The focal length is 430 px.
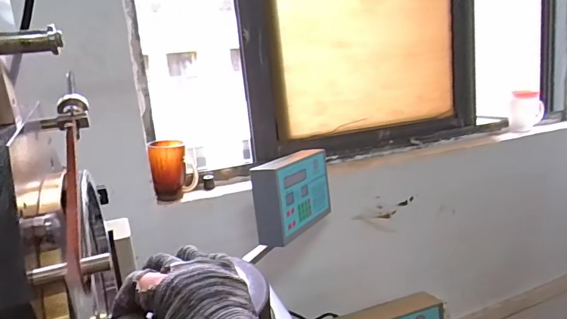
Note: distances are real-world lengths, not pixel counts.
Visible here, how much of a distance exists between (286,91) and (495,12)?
88.6cm

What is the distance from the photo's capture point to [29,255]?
0.953 ft

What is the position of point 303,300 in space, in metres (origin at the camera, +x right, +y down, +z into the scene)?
(0.051, 0.361, 1.090)

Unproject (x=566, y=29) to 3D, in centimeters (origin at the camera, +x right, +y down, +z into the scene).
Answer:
(88.2, -40.6, 132.8)

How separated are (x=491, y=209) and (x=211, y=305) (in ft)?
3.477

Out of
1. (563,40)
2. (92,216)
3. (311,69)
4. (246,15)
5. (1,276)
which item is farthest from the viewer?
(563,40)

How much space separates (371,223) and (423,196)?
0.493 feet

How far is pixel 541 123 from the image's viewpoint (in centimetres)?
126.0

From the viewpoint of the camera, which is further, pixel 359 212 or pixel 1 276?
pixel 359 212

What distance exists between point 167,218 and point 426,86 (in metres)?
0.777

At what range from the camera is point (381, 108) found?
113.0 cm

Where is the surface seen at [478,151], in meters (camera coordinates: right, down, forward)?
(0.528, -0.021, 1.152)

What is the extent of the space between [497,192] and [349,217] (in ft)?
1.356

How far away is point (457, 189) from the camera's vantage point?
3.707ft

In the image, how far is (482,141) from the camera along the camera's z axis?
118.2 centimetres

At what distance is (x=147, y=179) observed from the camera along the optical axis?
862 millimetres

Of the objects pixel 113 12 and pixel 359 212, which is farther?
pixel 359 212

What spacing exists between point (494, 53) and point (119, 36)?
1.243 metres

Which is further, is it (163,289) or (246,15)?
(246,15)

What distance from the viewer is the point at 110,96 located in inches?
31.61

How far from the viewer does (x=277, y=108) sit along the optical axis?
1051 mm

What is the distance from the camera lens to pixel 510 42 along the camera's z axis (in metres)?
1.419

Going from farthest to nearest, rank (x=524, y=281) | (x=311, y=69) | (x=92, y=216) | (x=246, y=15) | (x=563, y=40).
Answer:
1. (x=563, y=40)
2. (x=524, y=281)
3. (x=311, y=69)
4. (x=246, y=15)
5. (x=92, y=216)
